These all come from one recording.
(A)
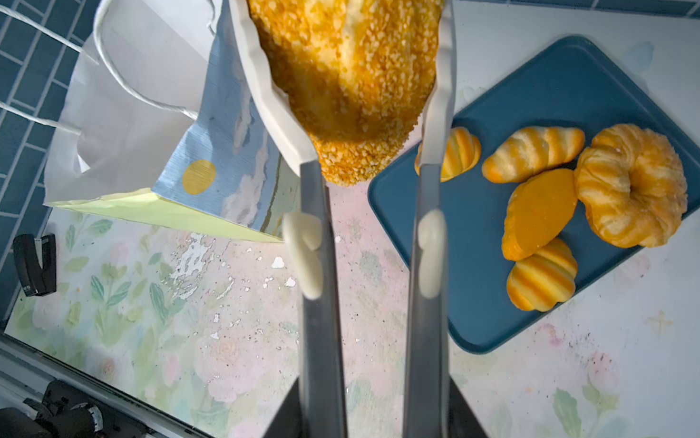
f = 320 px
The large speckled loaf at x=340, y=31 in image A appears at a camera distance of 10.0 cm.
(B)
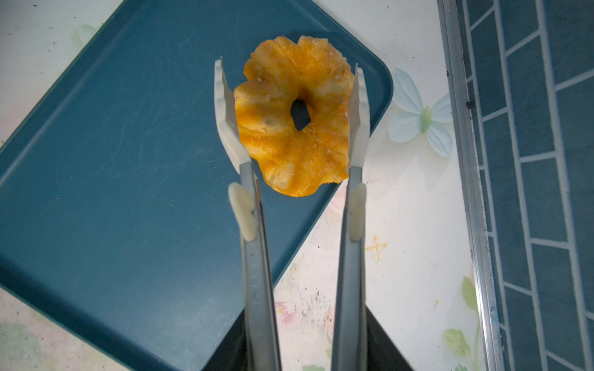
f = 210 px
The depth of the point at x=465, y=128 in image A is 46.2 cm.
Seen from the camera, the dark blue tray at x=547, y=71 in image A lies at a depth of 44.5 cm.
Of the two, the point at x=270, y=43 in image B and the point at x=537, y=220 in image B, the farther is the point at x=537, y=220 in image B.
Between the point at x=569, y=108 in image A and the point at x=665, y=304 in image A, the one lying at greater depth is the point at x=569, y=108 in image A.
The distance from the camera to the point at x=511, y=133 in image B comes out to 26.4 cm.
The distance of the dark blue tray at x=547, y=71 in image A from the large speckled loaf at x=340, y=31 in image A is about 47.4 cm.
